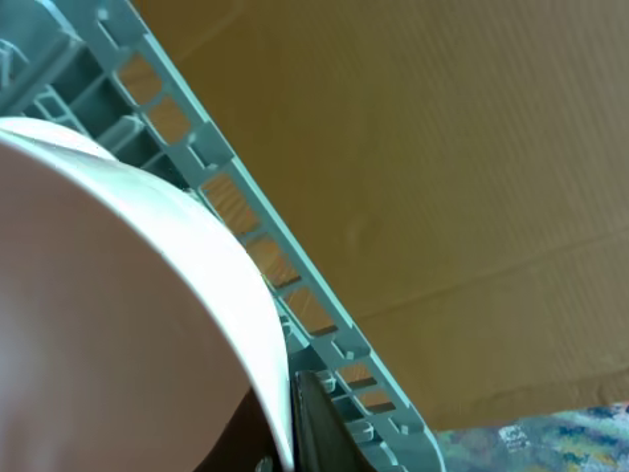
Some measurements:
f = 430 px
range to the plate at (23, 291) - 4.4 inches
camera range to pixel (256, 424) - 2.6 inches
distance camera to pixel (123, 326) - 4.5 inches
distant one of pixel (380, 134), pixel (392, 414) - pixel (380, 134)
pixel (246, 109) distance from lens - 18.3 inches
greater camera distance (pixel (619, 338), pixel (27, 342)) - pixel (619, 338)
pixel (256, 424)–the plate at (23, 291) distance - 3.3 inches
